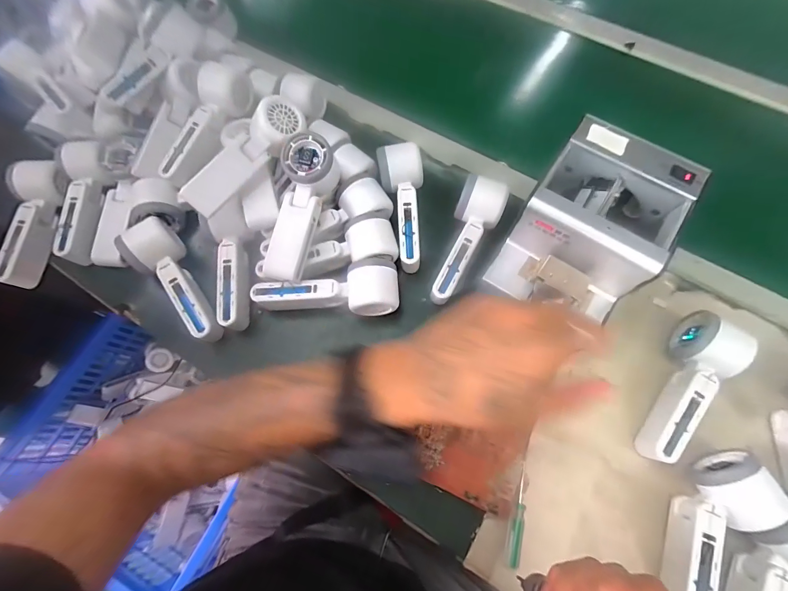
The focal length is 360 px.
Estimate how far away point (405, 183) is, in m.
0.426
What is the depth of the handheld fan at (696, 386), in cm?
37.7
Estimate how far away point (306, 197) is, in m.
0.399
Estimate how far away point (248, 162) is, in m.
0.399
